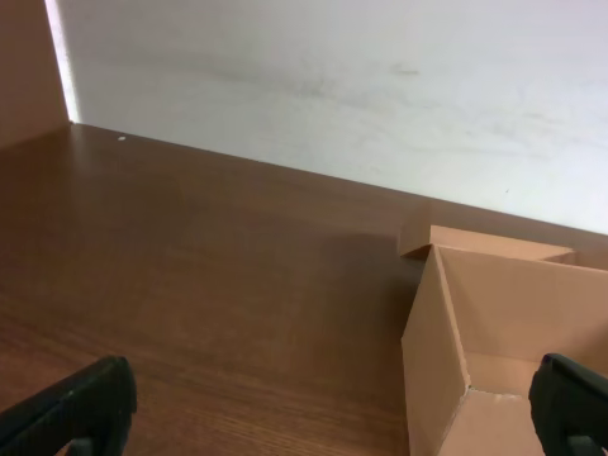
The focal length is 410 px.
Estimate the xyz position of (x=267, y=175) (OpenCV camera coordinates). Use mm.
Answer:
(-52, -78, 621)

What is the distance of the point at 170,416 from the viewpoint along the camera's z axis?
27.2 centimetres

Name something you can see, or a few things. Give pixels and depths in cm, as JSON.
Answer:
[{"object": "white wall", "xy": [442, 88], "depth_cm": 53.8}]

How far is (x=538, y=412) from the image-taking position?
0.088m

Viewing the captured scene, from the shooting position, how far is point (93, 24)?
0.645 m

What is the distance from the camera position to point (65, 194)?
513 mm

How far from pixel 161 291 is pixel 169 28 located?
1.394 feet

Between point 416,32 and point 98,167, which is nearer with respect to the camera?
point 416,32

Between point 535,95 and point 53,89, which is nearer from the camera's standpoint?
point 535,95

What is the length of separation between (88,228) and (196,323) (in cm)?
19.4

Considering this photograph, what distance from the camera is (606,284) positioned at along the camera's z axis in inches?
11.25

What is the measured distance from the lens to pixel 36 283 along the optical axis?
0.372m

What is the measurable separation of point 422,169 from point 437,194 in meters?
0.047

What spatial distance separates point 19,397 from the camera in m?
0.277

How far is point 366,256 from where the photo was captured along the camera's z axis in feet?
1.494

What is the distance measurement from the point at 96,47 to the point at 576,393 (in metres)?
0.759

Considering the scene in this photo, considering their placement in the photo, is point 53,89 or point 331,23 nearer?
point 331,23

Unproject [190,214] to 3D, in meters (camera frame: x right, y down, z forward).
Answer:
(-0.132, -0.016, 0.499)
